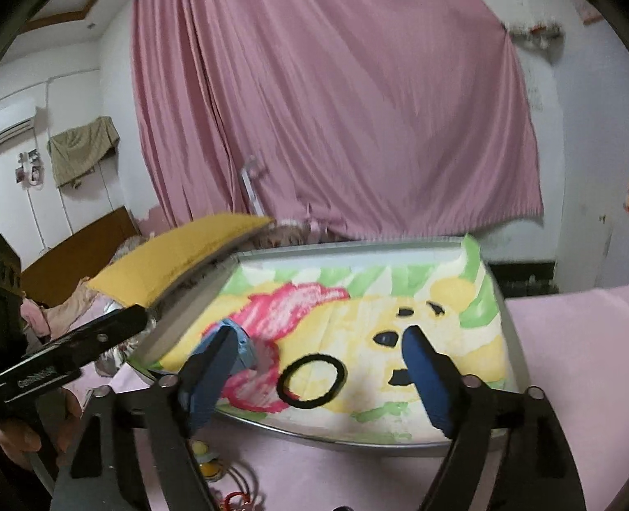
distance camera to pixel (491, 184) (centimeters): 94.6
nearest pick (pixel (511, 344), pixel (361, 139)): pixel (511, 344)
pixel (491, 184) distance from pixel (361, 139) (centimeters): 67.0
